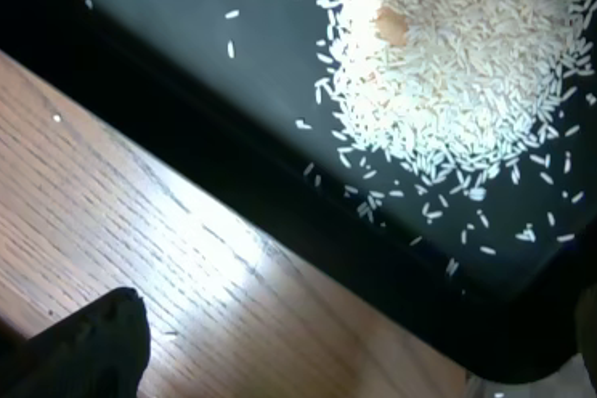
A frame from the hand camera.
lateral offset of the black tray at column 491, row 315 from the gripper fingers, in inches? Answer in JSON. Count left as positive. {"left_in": -2.4}
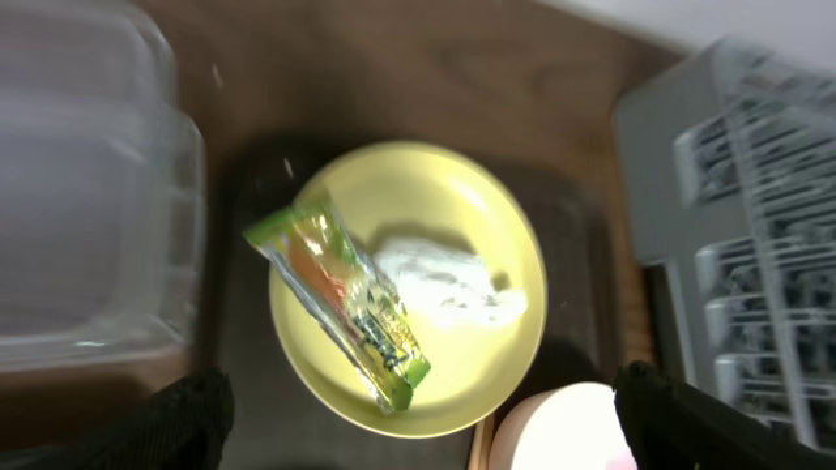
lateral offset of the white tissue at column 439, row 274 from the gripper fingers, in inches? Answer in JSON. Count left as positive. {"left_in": -0.4}
